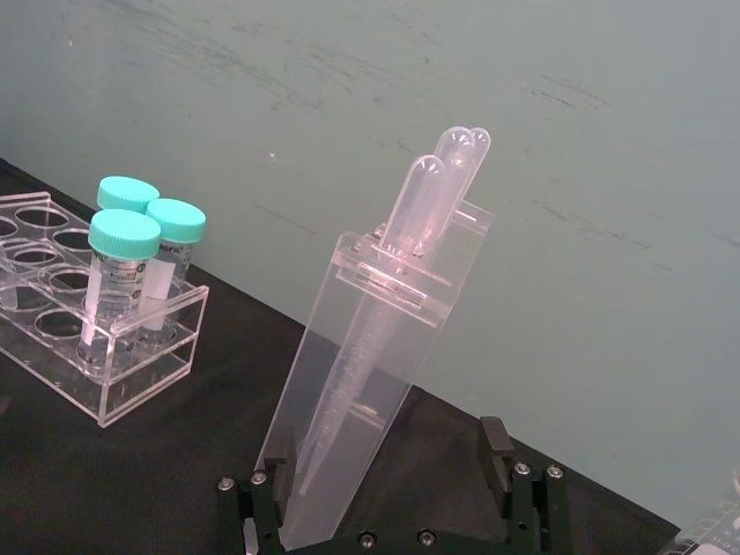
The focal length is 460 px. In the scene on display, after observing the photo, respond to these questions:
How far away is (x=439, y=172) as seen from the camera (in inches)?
6.17

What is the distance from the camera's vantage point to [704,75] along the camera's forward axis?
50.0 cm

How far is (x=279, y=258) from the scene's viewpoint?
30.17 inches

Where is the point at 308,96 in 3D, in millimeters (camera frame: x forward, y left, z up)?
(656, 87, 264)

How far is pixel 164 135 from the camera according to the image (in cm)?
75.5

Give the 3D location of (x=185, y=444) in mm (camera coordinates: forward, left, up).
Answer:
(284, 115, -104)

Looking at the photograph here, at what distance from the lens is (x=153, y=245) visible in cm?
24.6

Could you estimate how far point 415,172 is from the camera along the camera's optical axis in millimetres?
155

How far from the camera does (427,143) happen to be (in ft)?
2.041

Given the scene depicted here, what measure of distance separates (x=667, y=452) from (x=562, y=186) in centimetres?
42.4

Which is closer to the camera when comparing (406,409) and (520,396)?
(406,409)

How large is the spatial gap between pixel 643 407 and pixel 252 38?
0.772 metres

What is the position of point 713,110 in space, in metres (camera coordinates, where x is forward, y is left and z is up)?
(0.507, -0.389, 0.190)

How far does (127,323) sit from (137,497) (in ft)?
0.311

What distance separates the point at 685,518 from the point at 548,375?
0.305 metres

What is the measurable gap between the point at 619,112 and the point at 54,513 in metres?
0.633

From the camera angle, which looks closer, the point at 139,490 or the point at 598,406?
the point at 139,490

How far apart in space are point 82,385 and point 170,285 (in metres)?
0.083

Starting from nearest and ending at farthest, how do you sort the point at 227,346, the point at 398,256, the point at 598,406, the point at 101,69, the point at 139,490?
the point at 398,256 → the point at 139,490 → the point at 227,346 → the point at 598,406 → the point at 101,69

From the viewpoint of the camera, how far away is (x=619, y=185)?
1.832ft

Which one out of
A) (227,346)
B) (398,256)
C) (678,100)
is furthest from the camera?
(678,100)

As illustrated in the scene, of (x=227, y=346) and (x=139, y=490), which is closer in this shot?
(x=139, y=490)

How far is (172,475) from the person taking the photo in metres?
0.263
